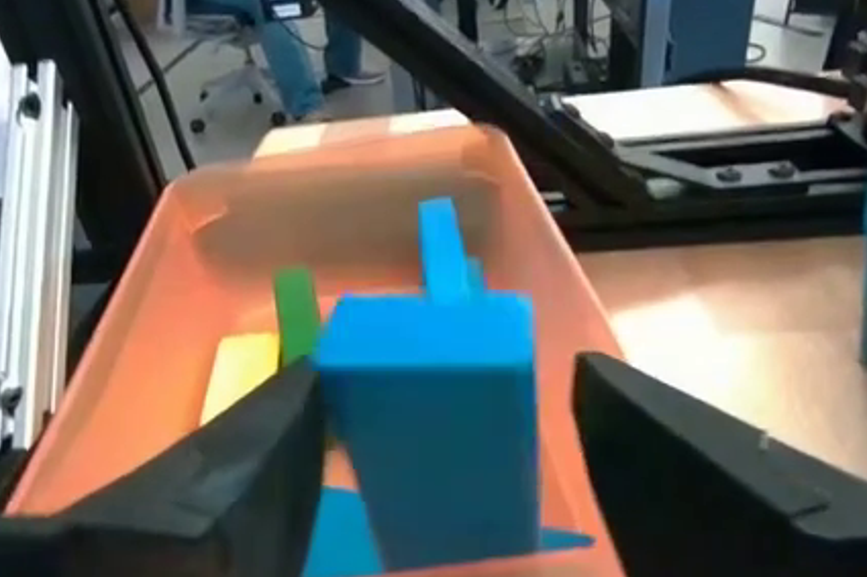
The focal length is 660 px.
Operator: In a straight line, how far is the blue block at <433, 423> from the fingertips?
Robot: About 1.1 cm straight-line.
